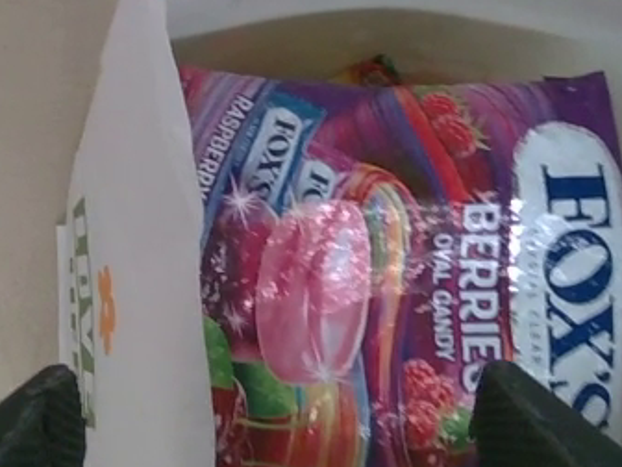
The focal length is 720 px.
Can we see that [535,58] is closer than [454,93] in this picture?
No

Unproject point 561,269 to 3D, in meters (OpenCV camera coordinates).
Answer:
(0.070, 0.010, 0.209)

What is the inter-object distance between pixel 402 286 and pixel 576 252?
0.05m

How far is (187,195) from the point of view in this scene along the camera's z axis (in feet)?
0.42

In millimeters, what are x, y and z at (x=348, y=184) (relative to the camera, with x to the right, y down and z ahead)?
(10, -14, 198)

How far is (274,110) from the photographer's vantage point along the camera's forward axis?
0.652 feet

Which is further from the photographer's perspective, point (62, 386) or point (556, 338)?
point (556, 338)

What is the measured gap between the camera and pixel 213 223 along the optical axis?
0.20 metres

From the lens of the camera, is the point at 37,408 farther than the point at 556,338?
No

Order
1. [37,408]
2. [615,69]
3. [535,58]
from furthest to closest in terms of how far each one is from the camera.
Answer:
[535,58] → [615,69] → [37,408]

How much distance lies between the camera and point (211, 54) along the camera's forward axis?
0.24 meters

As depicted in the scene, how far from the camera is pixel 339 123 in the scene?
200 mm

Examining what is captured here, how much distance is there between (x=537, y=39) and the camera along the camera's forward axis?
251mm

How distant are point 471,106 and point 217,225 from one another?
0.08 m

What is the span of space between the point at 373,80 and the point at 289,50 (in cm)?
3.4

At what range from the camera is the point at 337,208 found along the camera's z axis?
0.20 meters

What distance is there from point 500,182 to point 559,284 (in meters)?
0.03

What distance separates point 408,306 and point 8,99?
0.26m

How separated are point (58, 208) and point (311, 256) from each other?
0.21 metres

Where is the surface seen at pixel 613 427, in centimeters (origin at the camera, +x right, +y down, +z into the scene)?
(8.5, 5.4, 21.4)

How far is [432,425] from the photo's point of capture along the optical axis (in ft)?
0.68

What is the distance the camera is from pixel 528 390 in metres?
0.09

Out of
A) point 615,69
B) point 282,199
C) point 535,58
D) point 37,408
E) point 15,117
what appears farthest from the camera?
point 15,117
